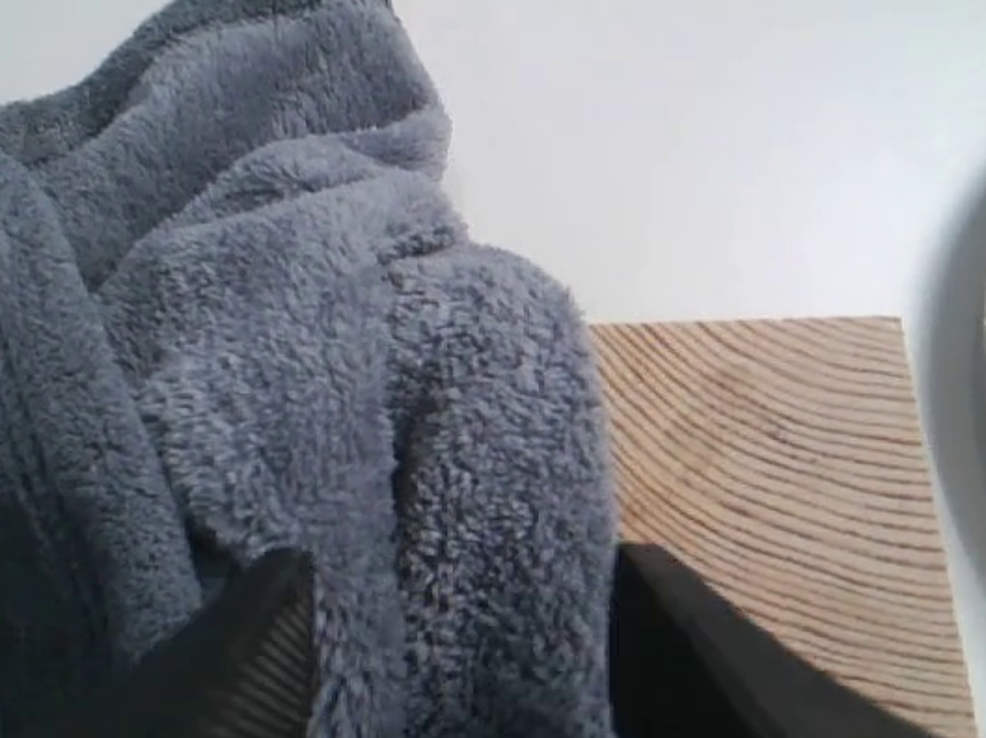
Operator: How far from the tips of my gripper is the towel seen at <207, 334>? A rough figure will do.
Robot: 8 centimetres.
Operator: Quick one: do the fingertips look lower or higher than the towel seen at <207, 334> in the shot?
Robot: Lower.
